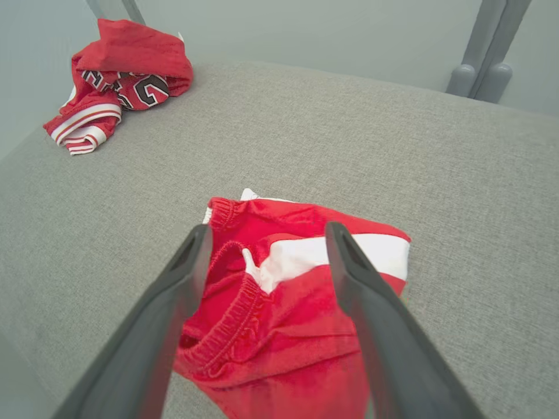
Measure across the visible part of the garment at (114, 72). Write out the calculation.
True size ≈ 17.9 cm
Edges: (61, 107), (172, 35)
Apparent size = sqrt((172 - 61)^2 + (107 - 35)^2) = 132 px
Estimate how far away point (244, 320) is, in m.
0.17
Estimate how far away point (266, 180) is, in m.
0.29
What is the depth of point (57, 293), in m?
0.29
